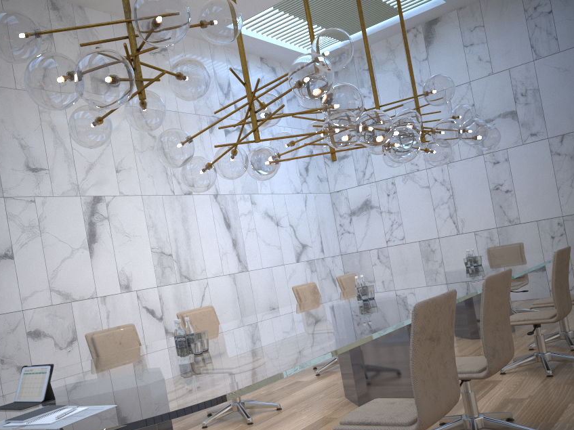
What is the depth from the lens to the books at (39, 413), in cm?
234.8
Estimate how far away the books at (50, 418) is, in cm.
228.0
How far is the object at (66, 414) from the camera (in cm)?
225.7
